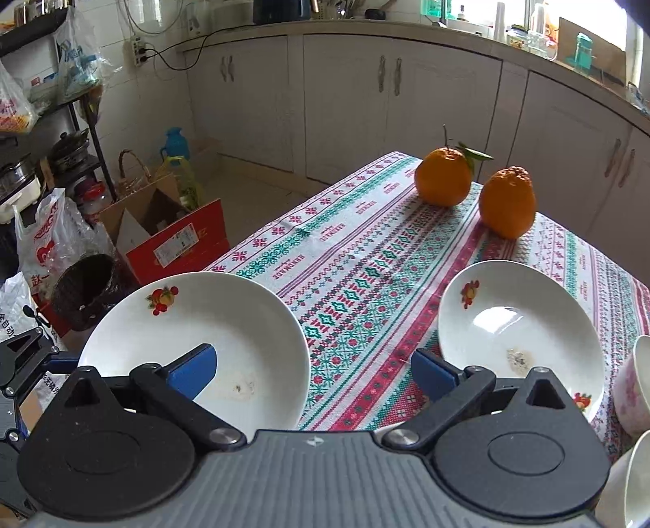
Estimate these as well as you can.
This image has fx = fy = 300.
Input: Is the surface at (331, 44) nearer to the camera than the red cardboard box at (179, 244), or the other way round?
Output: The red cardboard box at (179, 244) is closer.
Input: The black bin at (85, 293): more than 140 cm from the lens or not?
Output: No
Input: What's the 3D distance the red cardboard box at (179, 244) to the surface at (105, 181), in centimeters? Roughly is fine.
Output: I'd say 77 cm.
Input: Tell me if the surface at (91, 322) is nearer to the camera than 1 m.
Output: Yes
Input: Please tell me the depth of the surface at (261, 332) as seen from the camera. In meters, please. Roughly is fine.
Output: It's 0.23 m away.
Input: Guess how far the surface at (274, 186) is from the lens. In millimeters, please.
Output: About 1531 mm.
